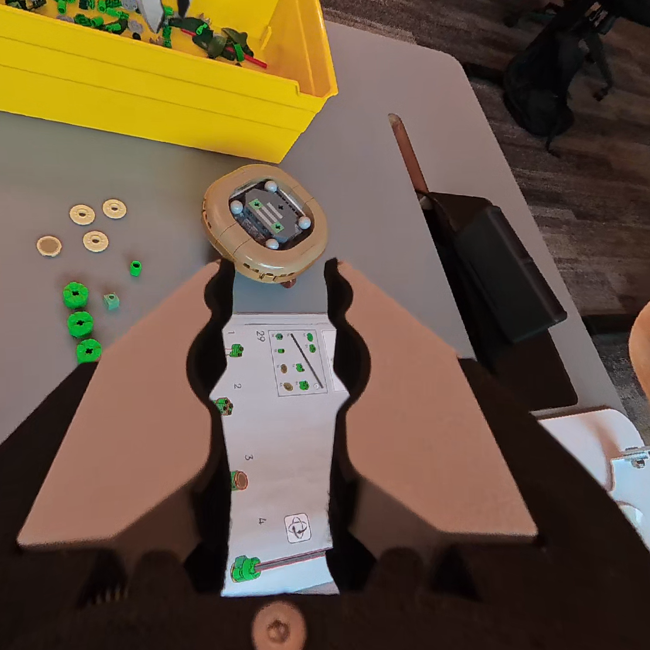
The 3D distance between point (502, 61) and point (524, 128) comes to 0.490m.
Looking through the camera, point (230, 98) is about 0.365m away.
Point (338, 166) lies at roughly 0.496m from the camera.
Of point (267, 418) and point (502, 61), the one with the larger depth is point (502, 61).
